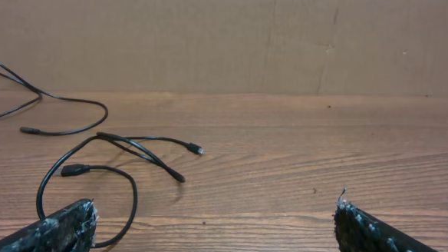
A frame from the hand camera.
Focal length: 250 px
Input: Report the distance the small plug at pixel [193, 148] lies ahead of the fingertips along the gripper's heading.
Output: 0.280 meters.
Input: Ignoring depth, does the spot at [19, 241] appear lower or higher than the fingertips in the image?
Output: Lower.
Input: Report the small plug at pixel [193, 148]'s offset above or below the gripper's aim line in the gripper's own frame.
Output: 0.140 meters down.
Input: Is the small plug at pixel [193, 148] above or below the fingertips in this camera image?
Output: Above.
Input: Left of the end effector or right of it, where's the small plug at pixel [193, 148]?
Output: Left.
